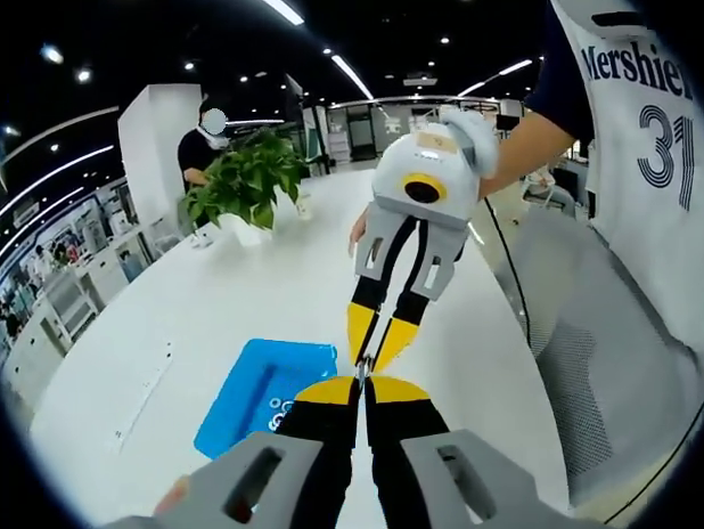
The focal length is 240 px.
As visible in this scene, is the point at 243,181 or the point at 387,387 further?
the point at 243,181

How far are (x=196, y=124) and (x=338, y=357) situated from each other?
3.724 meters

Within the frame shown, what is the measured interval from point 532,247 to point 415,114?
6109mm

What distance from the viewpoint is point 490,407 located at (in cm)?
19.9

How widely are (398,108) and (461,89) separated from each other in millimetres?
1769

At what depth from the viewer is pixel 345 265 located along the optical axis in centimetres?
52.0

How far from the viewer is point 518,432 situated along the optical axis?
0.159m

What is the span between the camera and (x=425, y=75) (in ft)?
12.932

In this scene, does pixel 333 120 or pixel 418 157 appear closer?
pixel 418 157

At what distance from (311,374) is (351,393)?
8.50 inches

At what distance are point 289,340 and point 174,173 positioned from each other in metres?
3.071

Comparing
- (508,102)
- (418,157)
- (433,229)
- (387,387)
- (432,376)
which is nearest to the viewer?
(387,387)

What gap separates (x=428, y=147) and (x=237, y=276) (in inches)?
21.48

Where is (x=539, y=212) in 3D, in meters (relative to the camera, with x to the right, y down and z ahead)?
(0.322, -0.091, 0.314)

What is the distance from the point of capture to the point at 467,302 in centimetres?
35.6

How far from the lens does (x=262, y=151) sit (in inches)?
23.55

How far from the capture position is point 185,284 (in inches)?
21.92

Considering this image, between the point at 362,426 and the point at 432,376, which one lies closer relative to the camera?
the point at 362,426

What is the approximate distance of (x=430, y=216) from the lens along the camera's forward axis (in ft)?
0.550

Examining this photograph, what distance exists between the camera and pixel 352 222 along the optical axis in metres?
0.744

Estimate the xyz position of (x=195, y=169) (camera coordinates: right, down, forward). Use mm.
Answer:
(-917, -558, 1106)

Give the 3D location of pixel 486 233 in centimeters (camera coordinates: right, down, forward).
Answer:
(140.0, -33.2, 220.4)

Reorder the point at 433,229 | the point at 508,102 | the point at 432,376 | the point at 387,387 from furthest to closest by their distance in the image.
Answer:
the point at 508,102
the point at 432,376
the point at 433,229
the point at 387,387
